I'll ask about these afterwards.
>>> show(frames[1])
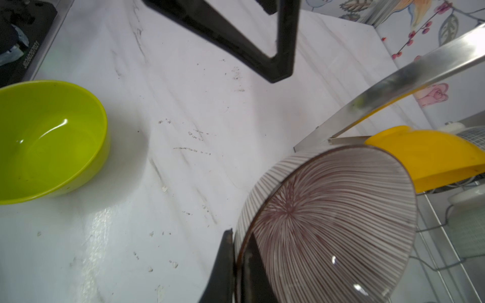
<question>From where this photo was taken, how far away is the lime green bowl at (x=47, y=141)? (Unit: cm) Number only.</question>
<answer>18.9</answer>
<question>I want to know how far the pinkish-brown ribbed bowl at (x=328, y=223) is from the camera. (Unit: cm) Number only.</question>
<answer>12.7</answer>
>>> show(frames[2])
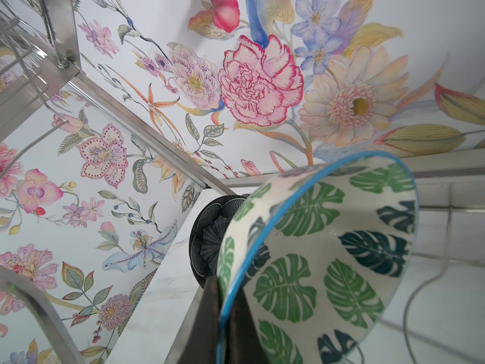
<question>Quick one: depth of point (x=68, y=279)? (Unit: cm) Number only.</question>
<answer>51.5</answer>
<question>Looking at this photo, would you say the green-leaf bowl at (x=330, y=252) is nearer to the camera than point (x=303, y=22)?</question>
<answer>Yes</answer>
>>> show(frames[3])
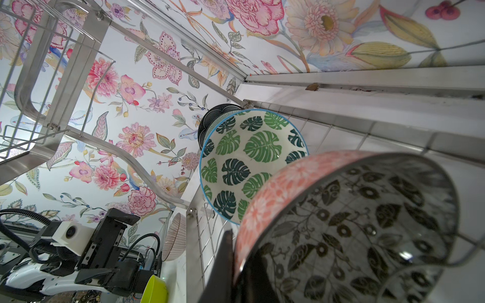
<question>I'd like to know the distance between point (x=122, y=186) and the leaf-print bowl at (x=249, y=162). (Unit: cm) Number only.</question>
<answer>82.2</answer>
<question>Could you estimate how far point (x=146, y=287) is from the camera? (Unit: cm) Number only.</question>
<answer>7.9</answer>
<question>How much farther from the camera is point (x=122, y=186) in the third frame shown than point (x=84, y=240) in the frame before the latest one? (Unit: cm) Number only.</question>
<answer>26.8</answer>
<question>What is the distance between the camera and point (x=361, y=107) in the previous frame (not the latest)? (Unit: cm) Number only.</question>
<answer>26.0</answer>
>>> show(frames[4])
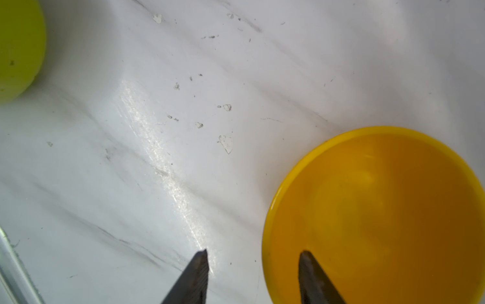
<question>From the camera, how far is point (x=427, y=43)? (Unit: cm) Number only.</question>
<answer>14.5</answer>
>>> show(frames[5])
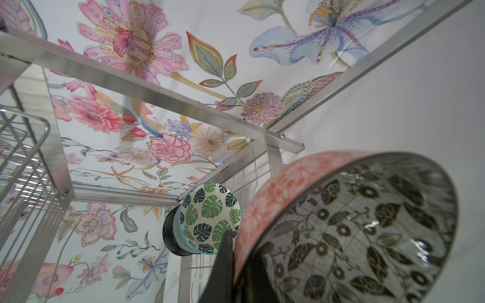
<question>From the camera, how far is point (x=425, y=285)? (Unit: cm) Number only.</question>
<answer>9.5</answer>
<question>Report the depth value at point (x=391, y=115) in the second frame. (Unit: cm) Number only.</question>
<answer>25.1</answer>
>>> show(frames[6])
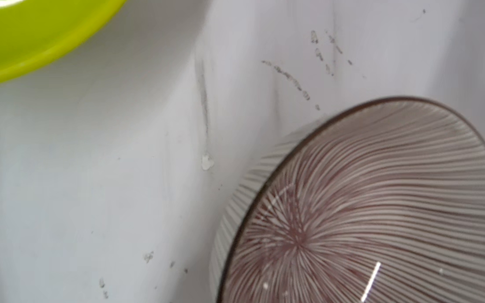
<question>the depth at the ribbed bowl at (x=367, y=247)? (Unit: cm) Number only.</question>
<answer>14.2</answer>
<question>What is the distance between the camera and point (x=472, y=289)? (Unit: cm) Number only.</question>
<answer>12.5</answer>
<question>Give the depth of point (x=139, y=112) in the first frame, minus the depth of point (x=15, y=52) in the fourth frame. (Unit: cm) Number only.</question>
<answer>11.2</answer>
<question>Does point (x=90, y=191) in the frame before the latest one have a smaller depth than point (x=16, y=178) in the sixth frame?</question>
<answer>No</answer>
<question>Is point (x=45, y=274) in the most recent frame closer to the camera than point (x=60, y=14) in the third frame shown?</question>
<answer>Yes</answer>
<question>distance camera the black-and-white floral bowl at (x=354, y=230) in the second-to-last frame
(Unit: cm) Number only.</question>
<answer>11.9</answer>
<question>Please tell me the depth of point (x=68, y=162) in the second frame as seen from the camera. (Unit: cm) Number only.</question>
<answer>51.8</answer>
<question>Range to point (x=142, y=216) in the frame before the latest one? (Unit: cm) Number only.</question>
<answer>80.2</answer>
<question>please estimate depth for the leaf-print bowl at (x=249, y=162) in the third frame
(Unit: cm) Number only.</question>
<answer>22.9</answer>
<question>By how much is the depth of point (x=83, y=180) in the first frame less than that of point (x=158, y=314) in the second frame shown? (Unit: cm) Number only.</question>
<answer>28.8</answer>
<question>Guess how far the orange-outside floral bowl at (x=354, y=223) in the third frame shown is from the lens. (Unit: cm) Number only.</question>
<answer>11.7</answer>
